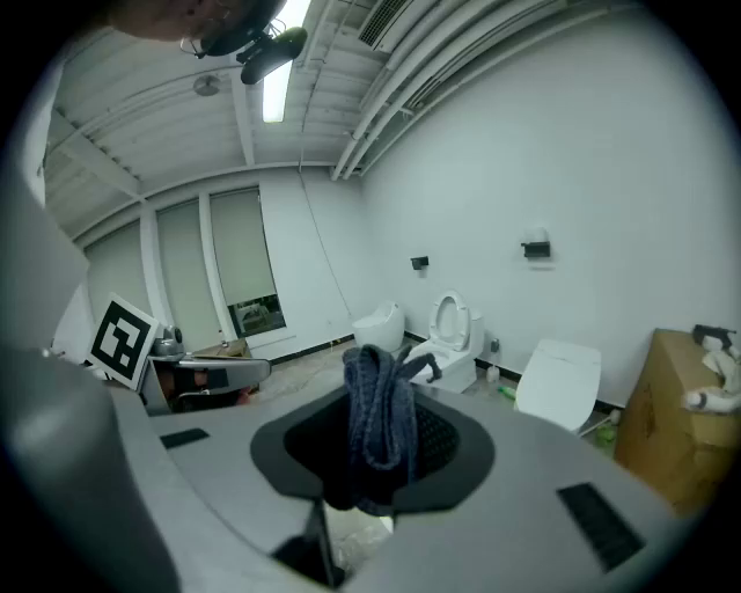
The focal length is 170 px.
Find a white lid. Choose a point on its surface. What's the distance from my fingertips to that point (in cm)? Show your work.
Where the fingertips would meet: pixel (362, 380), depth ≈ 10.7 cm
White lid: pixel (448, 315), depth ≈ 133.1 cm
Forward = object depth - fingertip depth = 133.1 - 10.7 = 122.4 cm
Right of the fingertips ≈ 60.7 cm
Down from the fingertips ≈ 8.4 cm
Straight-line distance = √(forward² + right² + down²) = √(122.4² + 60.7² + 8.4²) = 136.9 cm
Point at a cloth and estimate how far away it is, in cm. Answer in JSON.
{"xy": [382, 426], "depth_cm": 8.0}
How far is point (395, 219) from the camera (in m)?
2.09
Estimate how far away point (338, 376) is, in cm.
179.2
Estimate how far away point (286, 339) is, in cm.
229.8
